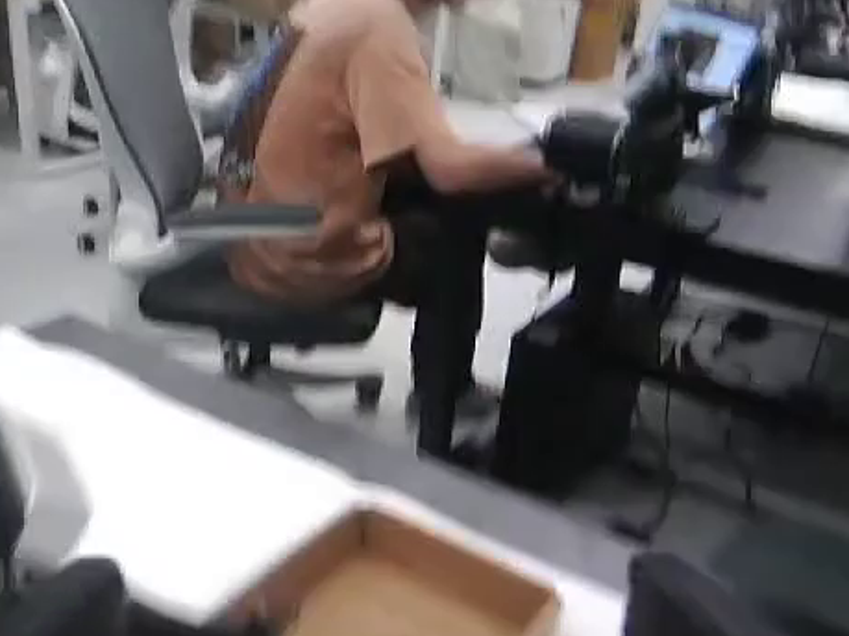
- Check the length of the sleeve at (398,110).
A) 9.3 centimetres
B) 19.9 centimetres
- B
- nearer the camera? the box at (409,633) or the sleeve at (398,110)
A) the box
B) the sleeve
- A
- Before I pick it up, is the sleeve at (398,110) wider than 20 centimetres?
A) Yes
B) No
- B
